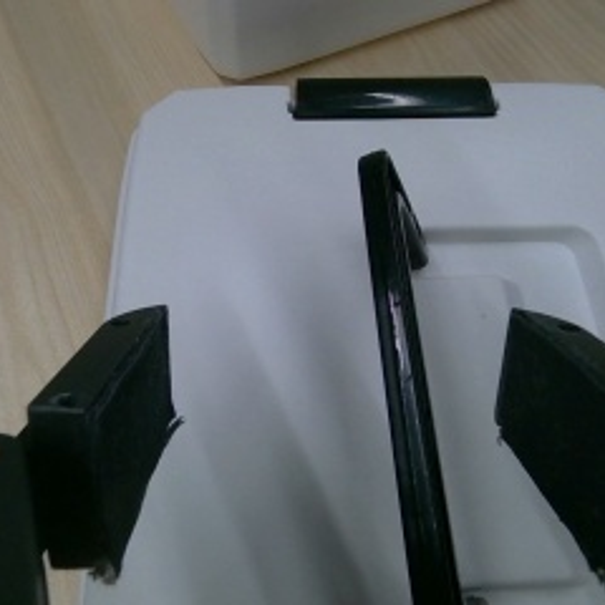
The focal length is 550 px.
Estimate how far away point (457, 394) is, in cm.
14.5
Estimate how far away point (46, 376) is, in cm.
17.1
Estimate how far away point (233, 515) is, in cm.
13.1
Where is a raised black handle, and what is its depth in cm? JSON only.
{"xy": [397, 331], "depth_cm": 10.6}
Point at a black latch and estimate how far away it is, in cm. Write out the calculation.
Location: (397, 97)
Opposite edges: (293, 99), (492, 96)
Size in pixels = √((492 - 293)² + (99 - 96)²) = 199 px
Real size ≈ 6.7 cm
Depth = focal length × real size / size in pixels = 550 × 6.7 / 199 = 18.5 cm
